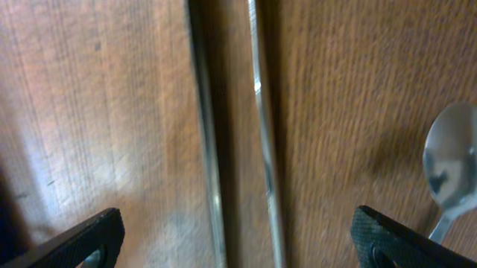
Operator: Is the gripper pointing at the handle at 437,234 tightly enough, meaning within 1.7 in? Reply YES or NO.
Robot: NO
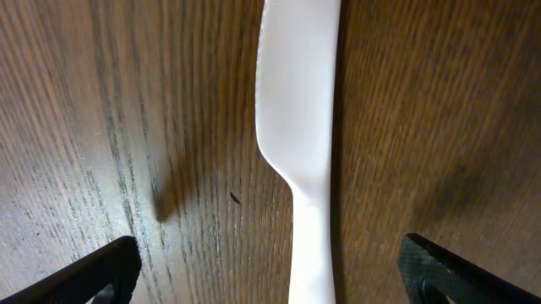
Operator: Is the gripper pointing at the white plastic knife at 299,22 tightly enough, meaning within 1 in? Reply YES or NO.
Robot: NO
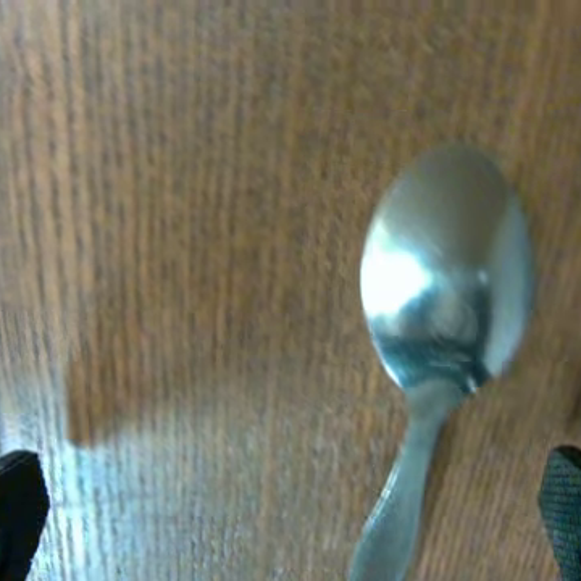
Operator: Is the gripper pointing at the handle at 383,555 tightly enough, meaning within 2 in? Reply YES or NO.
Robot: YES
